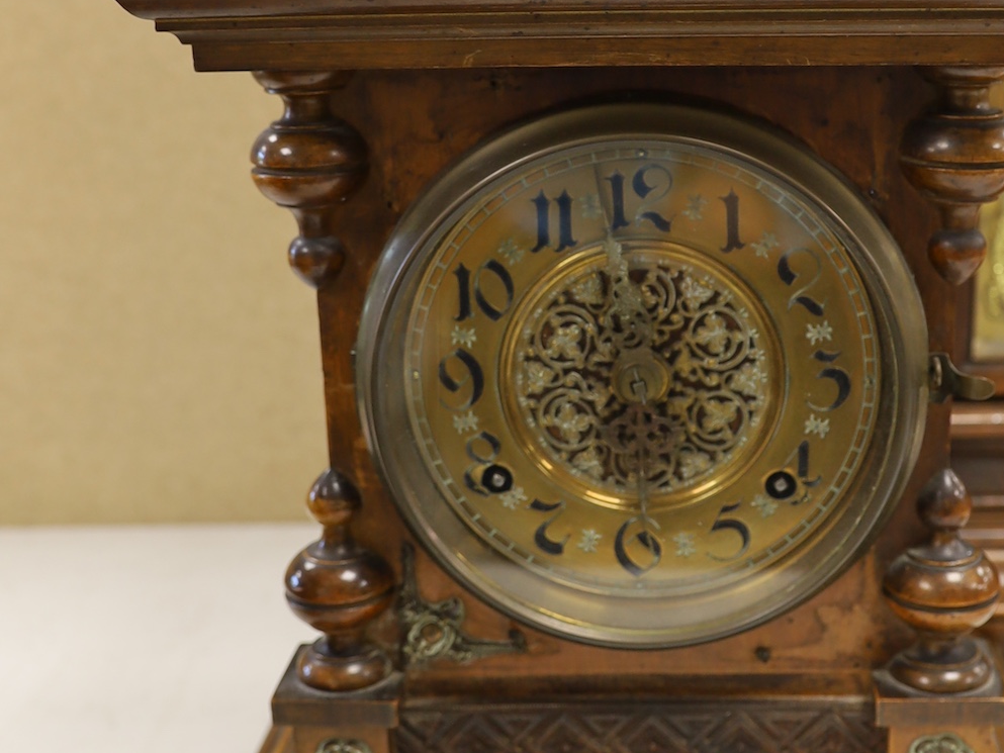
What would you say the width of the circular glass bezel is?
approximately 6.9 inches
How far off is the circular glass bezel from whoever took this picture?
approximately 29.5 inches
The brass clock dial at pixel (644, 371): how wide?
approximately 6.5 inches
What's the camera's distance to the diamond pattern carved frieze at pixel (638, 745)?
approximately 30.0 inches
